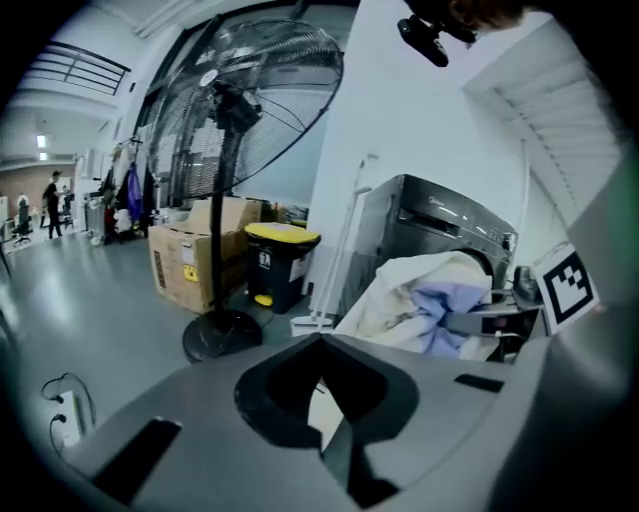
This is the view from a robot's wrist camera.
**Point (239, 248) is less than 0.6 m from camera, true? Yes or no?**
no

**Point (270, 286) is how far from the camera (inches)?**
36.9 in

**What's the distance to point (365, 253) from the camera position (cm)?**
58.3 cm

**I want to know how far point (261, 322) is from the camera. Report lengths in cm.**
85.5 cm

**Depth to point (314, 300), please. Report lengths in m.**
1.085 m

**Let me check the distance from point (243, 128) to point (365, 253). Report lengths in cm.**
66.1 cm

